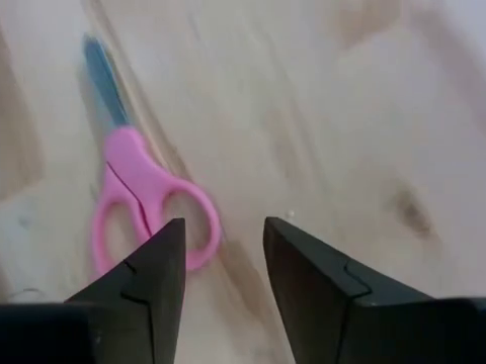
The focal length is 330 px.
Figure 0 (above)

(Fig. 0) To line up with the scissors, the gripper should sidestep left.
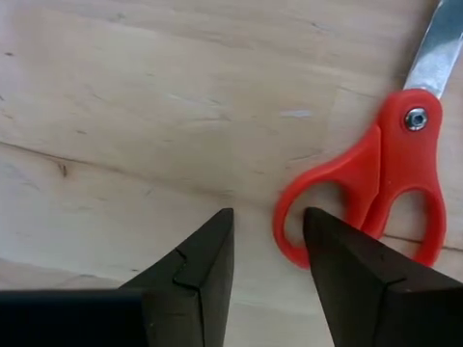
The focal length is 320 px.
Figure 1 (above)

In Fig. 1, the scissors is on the right.
